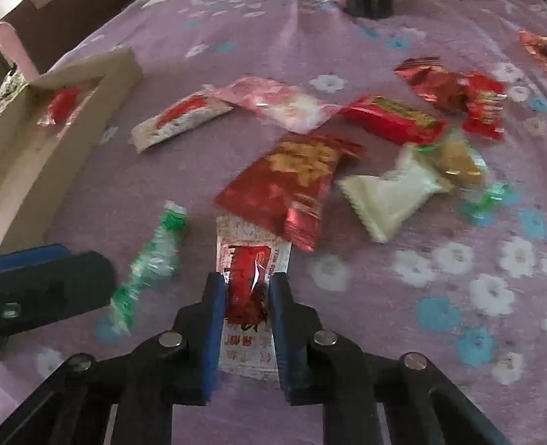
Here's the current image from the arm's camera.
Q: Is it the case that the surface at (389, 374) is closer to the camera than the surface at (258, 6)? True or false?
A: true
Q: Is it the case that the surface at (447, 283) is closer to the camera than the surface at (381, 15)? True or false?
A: true
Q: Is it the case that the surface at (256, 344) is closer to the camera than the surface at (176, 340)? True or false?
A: false
